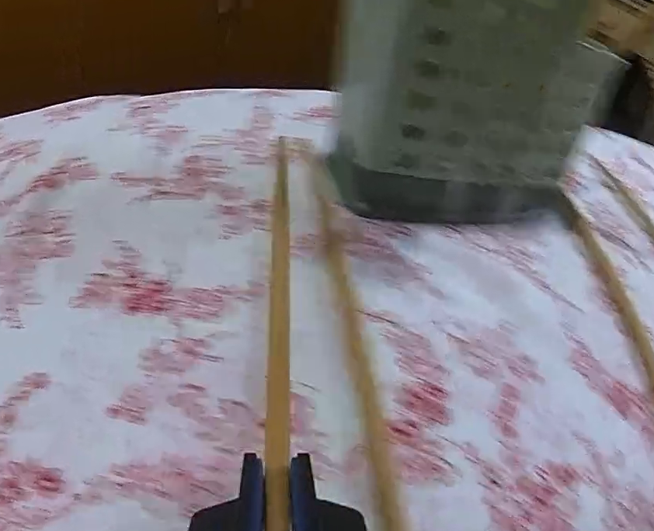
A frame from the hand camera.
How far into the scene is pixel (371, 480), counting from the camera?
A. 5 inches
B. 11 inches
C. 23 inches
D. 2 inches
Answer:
A
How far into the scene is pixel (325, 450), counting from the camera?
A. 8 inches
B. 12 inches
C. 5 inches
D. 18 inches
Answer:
C
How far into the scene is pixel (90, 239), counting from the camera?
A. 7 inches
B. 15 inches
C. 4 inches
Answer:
A
